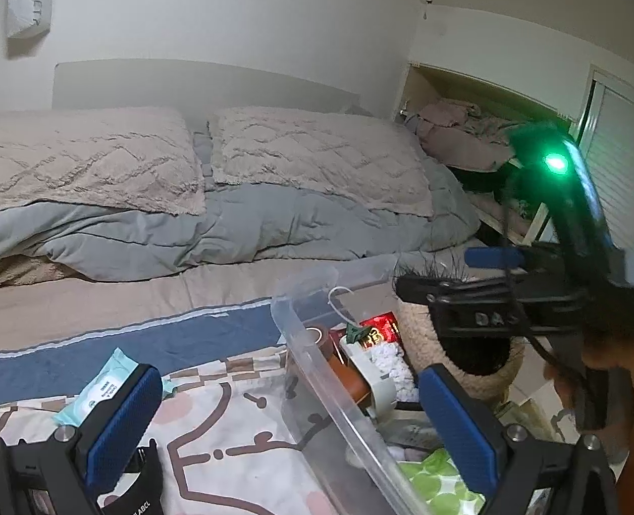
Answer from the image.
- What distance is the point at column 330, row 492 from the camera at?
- 285 mm or so.
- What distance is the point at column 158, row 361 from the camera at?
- 372 mm or so.
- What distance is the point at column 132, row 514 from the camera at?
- 164 mm or so.
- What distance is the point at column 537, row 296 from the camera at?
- 126 mm or so.
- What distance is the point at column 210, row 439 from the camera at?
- 307 mm or so.
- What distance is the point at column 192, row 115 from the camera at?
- 868 mm or so.
